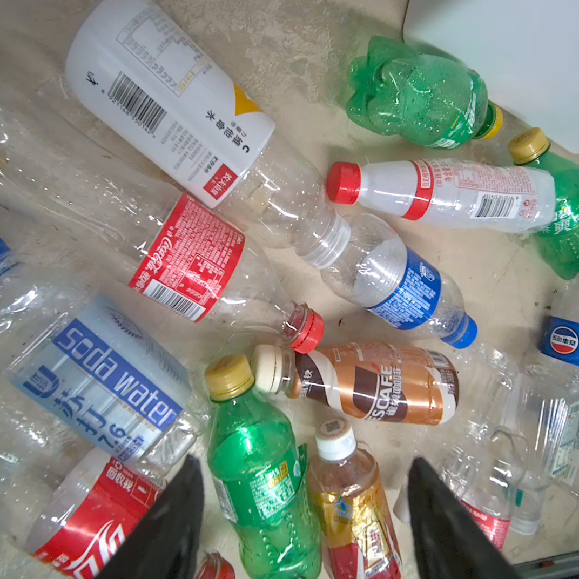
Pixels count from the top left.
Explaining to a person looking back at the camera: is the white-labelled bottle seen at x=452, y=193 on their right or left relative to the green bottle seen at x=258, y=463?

Left

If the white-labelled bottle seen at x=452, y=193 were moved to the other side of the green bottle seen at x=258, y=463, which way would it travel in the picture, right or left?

Left

